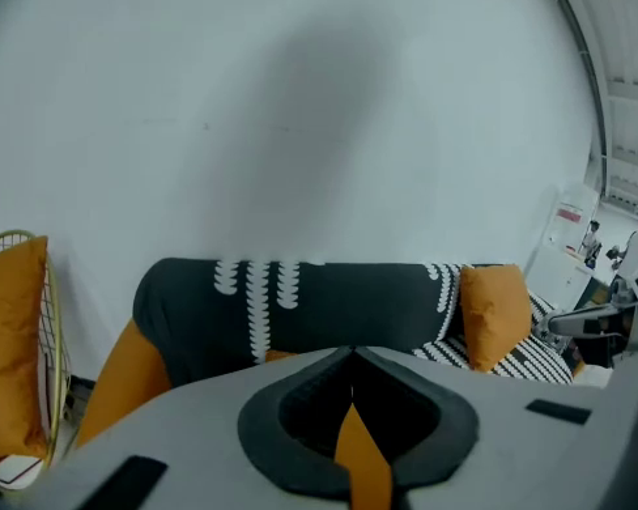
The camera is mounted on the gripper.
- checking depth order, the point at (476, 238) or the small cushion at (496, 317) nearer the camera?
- The small cushion at (496, 317), it seems.
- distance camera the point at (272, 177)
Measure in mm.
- Roughly 393 mm from the viewpoint.
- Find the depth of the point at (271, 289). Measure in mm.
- The camera is 431 mm from the point at (271, 289).
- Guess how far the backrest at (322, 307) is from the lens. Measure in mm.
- The camera is 471 mm from the backrest at (322, 307).
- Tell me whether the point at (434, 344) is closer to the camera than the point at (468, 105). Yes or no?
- No
